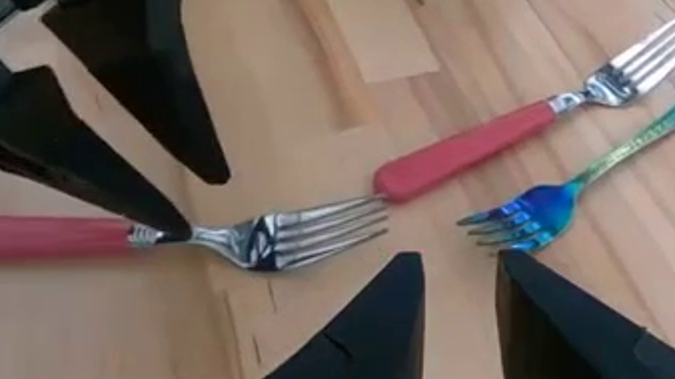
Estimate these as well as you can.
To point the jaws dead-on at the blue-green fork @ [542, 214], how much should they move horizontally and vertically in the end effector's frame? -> Right by 4.8 centimeters, then down by 6.3 centimeters
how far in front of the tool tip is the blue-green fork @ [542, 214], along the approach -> About 15.9 centimeters
